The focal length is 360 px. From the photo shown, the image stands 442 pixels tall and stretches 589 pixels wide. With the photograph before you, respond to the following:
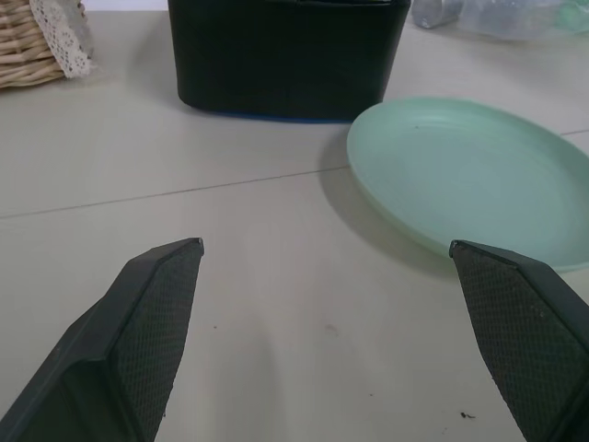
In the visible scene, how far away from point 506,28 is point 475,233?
428 millimetres

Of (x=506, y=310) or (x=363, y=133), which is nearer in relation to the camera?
(x=506, y=310)

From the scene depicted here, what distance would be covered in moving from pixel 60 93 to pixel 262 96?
19.7 cm

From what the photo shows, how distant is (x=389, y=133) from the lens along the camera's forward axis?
1.022ft

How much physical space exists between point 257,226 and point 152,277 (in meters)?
0.17

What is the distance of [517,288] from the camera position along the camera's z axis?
0.239ft

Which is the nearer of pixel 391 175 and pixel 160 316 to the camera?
pixel 160 316

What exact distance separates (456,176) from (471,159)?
30 mm

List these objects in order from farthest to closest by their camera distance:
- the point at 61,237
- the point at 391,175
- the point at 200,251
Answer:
the point at 391,175 → the point at 61,237 → the point at 200,251

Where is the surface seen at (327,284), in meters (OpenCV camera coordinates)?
(0.018, 0.036, 0.207)

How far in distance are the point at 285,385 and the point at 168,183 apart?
166 mm

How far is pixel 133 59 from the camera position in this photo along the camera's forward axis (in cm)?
40.8

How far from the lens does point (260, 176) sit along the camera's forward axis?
10.84 inches

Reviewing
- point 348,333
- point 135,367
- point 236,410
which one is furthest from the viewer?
point 348,333

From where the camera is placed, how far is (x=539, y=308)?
0.218 ft

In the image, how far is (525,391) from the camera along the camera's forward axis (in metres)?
0.07

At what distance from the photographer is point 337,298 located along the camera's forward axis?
0.20 meters

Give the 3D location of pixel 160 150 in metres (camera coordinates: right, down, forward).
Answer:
(-0.108, -0.058, 0.292)

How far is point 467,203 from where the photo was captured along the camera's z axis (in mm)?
263

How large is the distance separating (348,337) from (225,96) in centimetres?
23.8

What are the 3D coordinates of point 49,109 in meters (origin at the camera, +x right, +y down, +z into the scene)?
(-0.220, -0.102, 0.323)

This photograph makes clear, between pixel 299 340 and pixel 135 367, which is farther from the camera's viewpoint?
pixel 299 340

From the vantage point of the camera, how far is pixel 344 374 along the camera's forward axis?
0.17 metres
